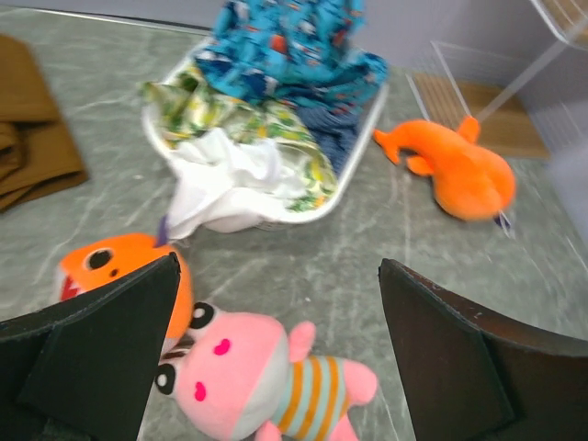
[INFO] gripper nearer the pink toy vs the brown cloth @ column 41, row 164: The pink toy
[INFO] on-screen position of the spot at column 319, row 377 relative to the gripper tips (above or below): Below
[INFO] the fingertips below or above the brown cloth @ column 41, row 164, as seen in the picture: Below
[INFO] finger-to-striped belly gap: 23.6 cm
